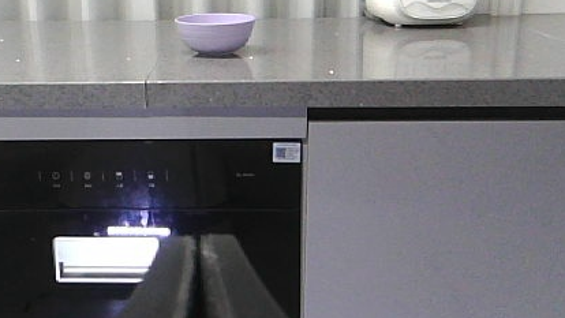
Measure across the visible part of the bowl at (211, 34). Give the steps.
Real size ≈ 11.1 cm
Edge pixels: (180, 34), (250, 34)
Apparent size = 250 - 180 = 70 px
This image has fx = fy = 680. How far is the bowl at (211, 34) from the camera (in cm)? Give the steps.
Distance from the camera = focal length × real size / apparent size = 680 × 11.1 / 70 = 107.8 cm
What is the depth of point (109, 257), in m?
1.024
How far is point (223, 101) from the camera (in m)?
0.932
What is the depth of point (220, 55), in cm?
109.5
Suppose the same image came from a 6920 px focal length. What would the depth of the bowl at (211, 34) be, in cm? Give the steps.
Distance from the camera = focal length × real size / apparent size = 6920 × 11.1 / 70 = 1097.3 cm
